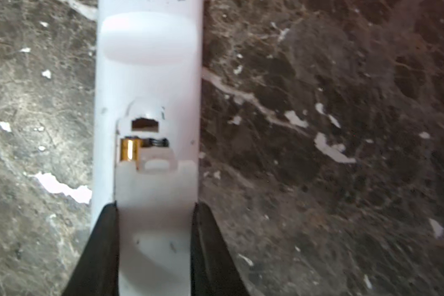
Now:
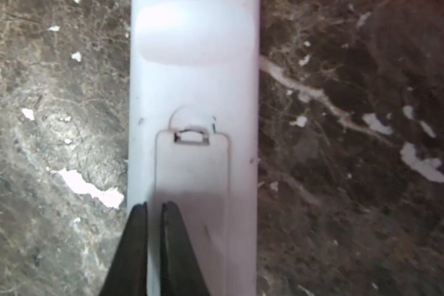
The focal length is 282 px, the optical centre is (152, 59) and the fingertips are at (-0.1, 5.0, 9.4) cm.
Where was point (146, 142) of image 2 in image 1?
[107, 129]
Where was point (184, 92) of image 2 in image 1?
[139, 86]
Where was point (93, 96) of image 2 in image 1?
[62, 108]
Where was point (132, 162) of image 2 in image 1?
[96, 150]
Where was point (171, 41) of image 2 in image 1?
[129, 44]
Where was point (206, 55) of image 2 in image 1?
[157, 56]
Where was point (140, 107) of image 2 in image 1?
[102, 98]
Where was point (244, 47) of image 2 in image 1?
[189, 50]
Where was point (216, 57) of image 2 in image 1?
[165, 58]
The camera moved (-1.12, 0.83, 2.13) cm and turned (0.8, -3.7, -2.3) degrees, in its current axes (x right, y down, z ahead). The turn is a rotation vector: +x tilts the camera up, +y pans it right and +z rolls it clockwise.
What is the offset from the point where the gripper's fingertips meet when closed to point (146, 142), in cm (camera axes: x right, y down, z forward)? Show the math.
Match in image 1: (107, 129)
Lens distortion: small
Without the rotation = (107, 129) rotated by (-0.8, 3.7, 2.3) degrees = (123, 131)
Parallax in x = 123 - 146 = -23 px
Pixels from centre = 123 - 152 = -29 px
Depth = (focal length * move right - pixels from centre * move ahead) / parallax = (282 * (-1.12) - (-29) * 2.13) / (-23) = (-315.84 - (-61.77)) / (-23) = -254.07 / (-23) = 11.0 cm
Right of the camera = (x - centre x) * depth / focal length = (146 - 152) * 11.0 / 282 = -0.2 cm
Down from the camera = (y - centre y) * depth / focal length = (142 - 59) * 11.0 / 282 = 3.2 cm
From the fingertips = (right, down, depth) - fingertips = (-0.2, 3.2, 11.0) - (-0.1, 5.0, 9.4) = (-0.1, -1.8, 1.6) cm
Between the fingers? no
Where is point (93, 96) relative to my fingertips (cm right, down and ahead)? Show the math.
Match in image 1: (62, 108)
Lens distortion: small
Without the rotation = (62, 108) rotated by (-0.8, 3.7, 2.3) degrees = (80, 108)
Parallax in x = 80 - 93 = -13 px
Pixels from centre = 80 - 152 = -72 px
Depth = (focal length * move right - pixels from centre * move ahead) / parallax = (282 * (-1.12) - (-72) * 2.13) / (-13) = (-315.84 - (-153.36)) / (-13) = -162.48 / (-13) = 12.5 cm
Right of the camera = (x - centre x) * depth / focal length = (93 - 152) * 12.5 / 282 = -2.6 cm
Down from the camera = (y - centre y) * depth / focal length = (96 - 59) * 12.5 / 282 = 1.6 cm
From the fingertips = (right, down, depth) - fingertips = (-2.6, 1.6, 12.5) - (-0.1, 5.0, 9.4) = (-2.5, -3.4, 3.1) cm
Between the fingers? no
